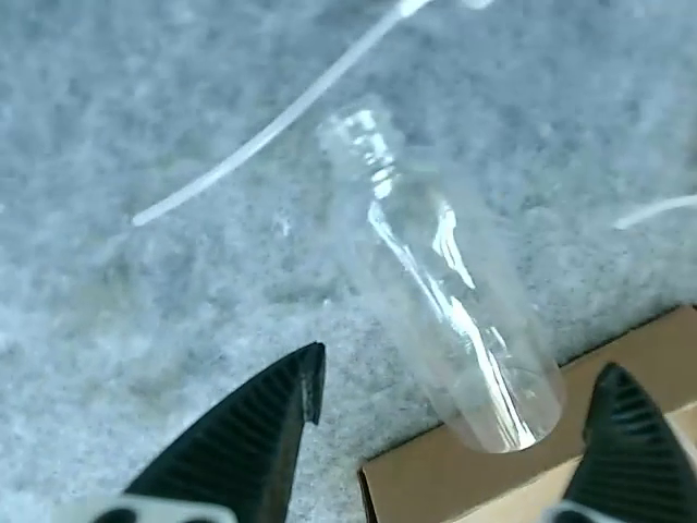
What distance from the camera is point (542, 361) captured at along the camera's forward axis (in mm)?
198

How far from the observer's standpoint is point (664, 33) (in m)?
0.15

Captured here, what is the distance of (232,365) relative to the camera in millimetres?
161

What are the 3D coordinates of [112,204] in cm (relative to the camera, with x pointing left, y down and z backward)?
(6.6, -1.5, -13.1)

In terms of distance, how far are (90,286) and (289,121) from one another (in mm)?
72

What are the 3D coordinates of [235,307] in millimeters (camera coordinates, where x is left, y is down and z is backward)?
(39, 14, -153)

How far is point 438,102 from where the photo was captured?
142 mm

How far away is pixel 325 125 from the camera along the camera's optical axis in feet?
0.45

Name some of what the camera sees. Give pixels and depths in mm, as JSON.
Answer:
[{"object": "cardboard box", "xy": [436, 481], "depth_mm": 175}]

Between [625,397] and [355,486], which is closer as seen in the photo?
[625,397]

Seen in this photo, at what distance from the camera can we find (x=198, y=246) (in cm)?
14.2

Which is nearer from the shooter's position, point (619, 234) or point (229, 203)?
point (229, 203)

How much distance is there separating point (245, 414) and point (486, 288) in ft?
0.34

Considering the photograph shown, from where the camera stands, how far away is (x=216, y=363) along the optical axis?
159 millimetres

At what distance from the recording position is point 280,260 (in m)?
0.15

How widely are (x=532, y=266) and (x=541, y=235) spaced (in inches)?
0.47

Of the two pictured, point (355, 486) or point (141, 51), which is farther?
point (355, 486)
